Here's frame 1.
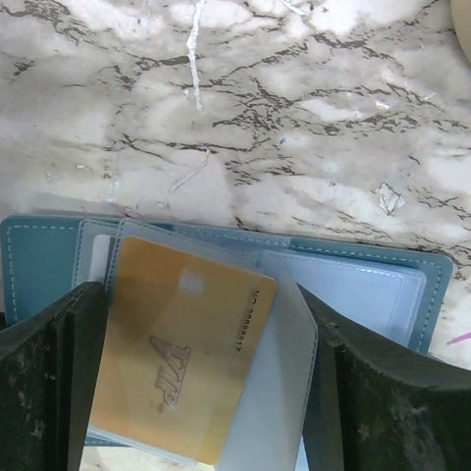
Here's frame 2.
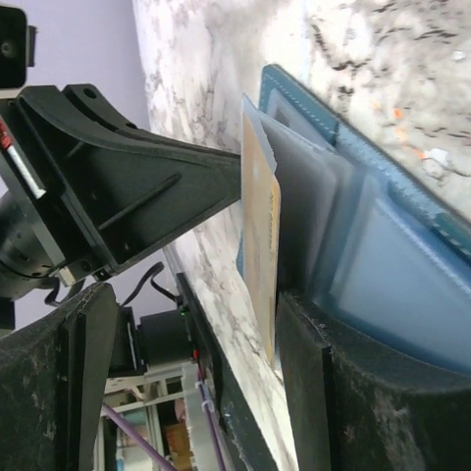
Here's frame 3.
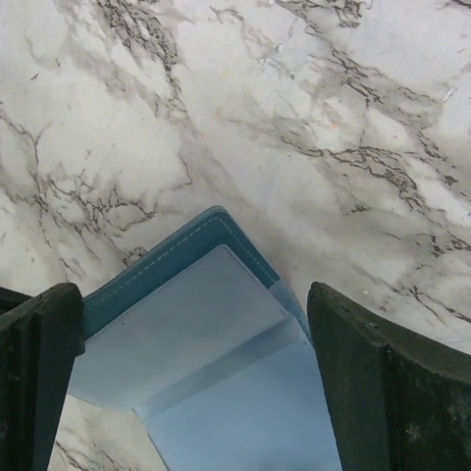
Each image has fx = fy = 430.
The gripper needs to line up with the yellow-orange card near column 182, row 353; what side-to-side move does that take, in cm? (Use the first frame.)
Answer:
left by 0.4
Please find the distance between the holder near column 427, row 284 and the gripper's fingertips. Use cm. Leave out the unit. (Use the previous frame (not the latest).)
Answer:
7.9
